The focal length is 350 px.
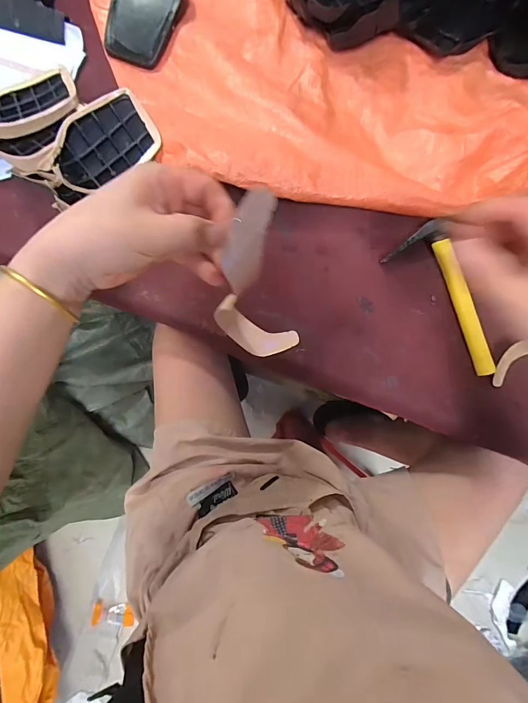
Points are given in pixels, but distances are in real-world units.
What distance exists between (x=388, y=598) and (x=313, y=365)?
24.9 centimetres

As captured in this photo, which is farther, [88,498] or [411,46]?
[88,498]

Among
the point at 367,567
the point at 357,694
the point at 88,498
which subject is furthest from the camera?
the point at 88,498

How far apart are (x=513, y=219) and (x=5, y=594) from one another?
4.085ft

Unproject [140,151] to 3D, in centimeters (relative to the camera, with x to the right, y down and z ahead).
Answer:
(-14.6, -23.6, 41.4)

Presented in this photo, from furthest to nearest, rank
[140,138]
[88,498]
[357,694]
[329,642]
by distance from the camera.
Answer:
[88,498]
[140,138]
[329,642]
[357,694]

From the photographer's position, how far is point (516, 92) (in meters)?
0.44

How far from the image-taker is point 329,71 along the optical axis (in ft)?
1.51

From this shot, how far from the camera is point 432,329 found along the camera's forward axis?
1.416 ft

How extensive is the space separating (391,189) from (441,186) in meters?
0.07

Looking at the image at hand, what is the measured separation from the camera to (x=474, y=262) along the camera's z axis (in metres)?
0.25

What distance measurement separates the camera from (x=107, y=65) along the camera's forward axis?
468 millimetres

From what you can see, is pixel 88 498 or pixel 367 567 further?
pixel 88 498

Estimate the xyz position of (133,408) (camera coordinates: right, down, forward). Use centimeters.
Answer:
(-32.9, 14.6, 88.8)

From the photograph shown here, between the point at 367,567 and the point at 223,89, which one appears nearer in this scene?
the point at 367,567

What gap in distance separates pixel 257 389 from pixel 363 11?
897 mm

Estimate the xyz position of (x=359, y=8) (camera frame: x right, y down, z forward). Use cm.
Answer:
(11.2, -40.3, 41.3)

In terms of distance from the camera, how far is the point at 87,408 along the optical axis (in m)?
0.80

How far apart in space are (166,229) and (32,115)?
1.132 feet

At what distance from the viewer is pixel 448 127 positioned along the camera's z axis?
44.1 centimetres

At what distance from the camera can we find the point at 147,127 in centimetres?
40.8

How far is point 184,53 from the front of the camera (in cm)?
46.1

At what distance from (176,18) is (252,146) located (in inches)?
8.70
